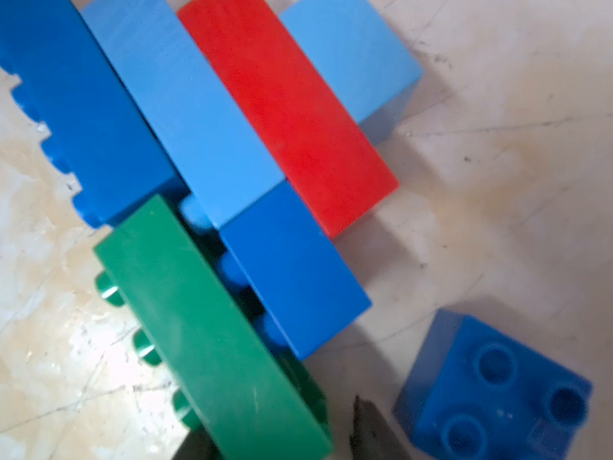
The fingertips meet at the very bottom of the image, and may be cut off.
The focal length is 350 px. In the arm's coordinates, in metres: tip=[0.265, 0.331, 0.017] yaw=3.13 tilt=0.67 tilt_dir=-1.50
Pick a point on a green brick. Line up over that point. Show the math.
Green brick: pixel (213, 358)
Spot straight below the gripper: (286, 433)
Gap right in the image ~ -0.014 m
Gap up in the image ~ 0.021 m
Image right, in the arm's axes = (cos(yaw), sin(yaw)) = (cos(3.13), sin(3.13)) = (-1.000, 0.012)
Image up, in the arm's axes = (-sin(yaw), cos(yaw)) = (-0.012, -1.000)
Move = gap right * image right + gap up * image up = -0.014 * (-1.000, 0.012) + 0.021 * (-0.012, -1.000) = (0.014, -0.021) m
Goal = tip + move = (0.265, 0.331) + (0.014, -0.021) = (0.279, 0.310) m
Length of the move = sqrt(0.014**2 + (-0.021)**2) = 0.025 m
Lined up before moving (within 0.02 m)? 0.025 >= 0.02, so no
